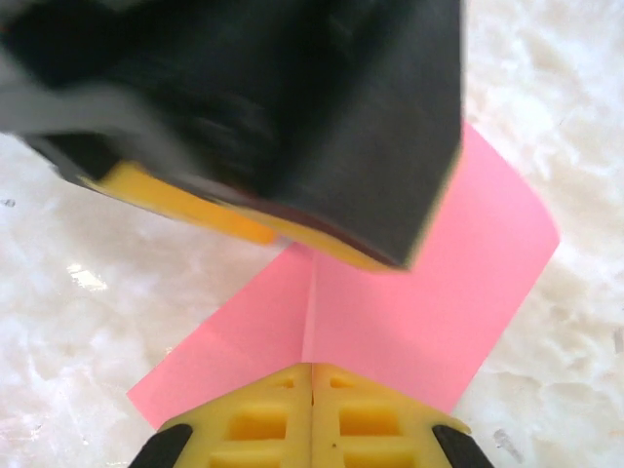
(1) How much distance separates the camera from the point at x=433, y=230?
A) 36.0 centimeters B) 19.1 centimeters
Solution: B) 19.1 centimeters
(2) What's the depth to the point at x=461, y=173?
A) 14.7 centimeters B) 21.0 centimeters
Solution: B) 21.0 centimeters
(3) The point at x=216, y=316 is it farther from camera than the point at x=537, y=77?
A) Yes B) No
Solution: B) No
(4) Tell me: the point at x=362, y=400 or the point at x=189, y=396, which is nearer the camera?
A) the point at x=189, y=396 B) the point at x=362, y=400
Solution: B) the point at x=362, y=400
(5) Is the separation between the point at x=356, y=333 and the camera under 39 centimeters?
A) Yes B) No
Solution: A) Yes
